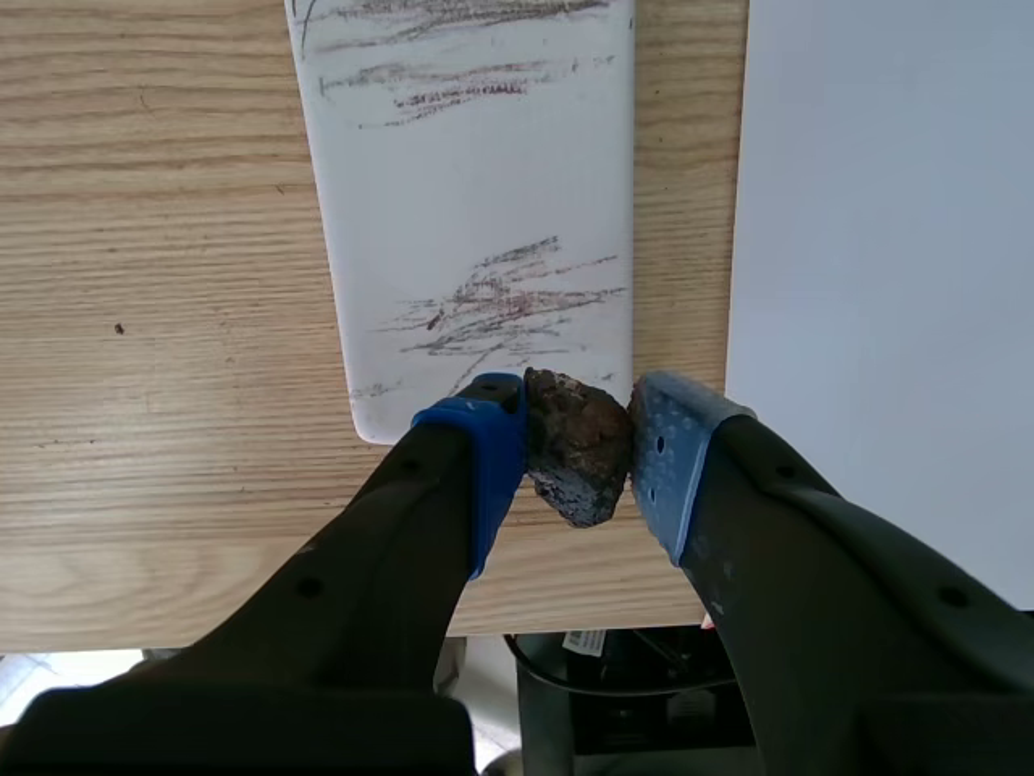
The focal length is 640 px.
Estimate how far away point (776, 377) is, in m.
0.147
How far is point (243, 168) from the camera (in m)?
0.128
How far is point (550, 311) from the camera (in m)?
0.128
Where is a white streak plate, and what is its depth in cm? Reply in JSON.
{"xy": [469, 178], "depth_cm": 11.8}
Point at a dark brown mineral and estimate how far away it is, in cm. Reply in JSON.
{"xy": [575, 463], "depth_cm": 12.9}
